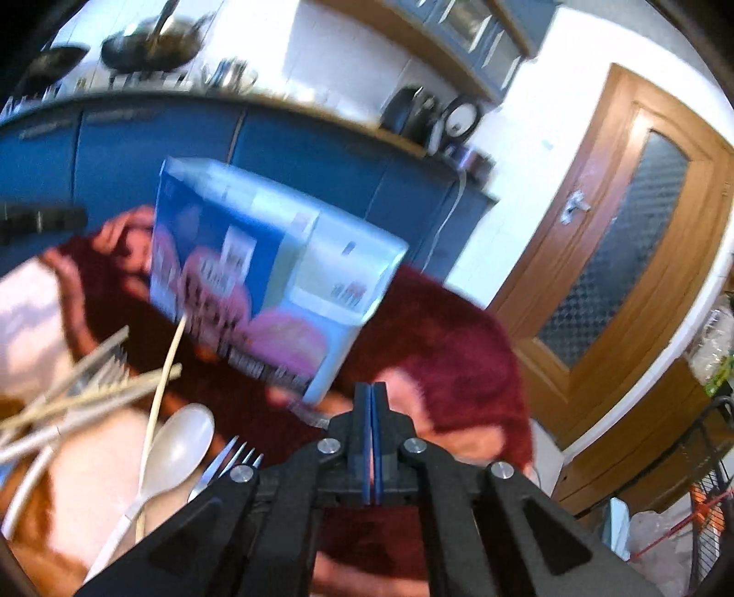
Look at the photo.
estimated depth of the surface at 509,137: 1.12 meters
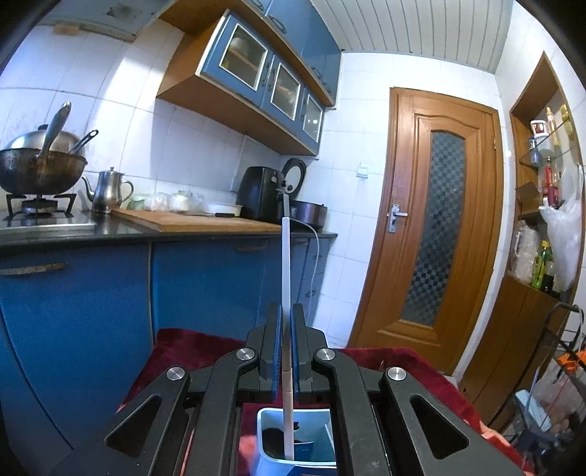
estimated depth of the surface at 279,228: 0.88 meters
